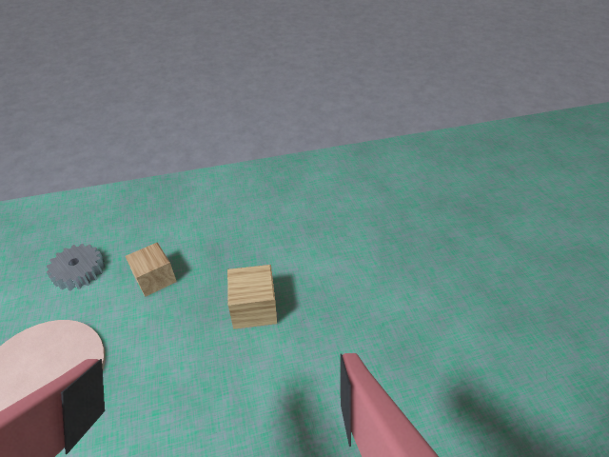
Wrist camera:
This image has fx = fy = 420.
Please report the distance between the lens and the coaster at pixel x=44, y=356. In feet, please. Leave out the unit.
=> 1.1
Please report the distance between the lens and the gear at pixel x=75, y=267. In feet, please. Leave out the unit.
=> 1.3
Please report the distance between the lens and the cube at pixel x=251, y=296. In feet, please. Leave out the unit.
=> 1.1
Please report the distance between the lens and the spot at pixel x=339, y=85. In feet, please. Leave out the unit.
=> 8.2
